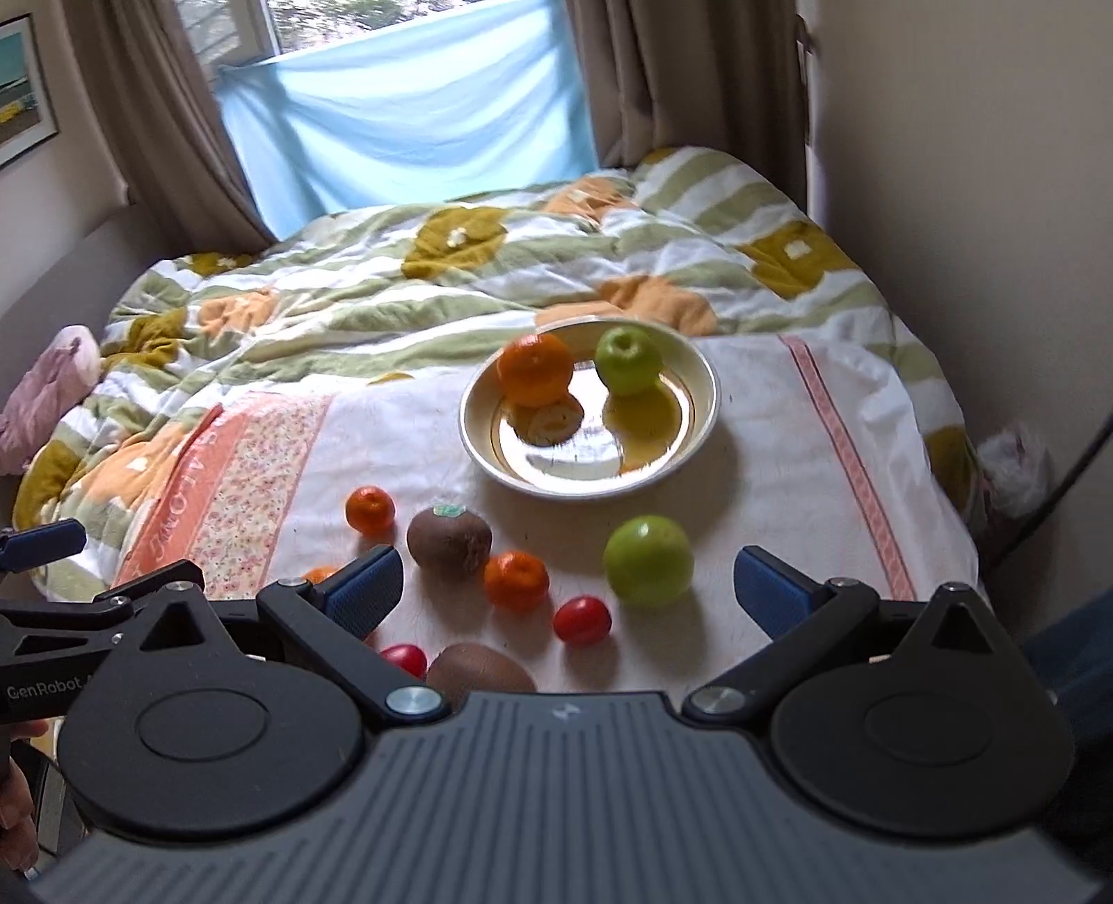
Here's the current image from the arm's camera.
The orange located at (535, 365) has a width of 62 millimeters.
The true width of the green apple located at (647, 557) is 51 millimeters.
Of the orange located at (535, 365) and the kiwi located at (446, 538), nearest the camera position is the kiwi.
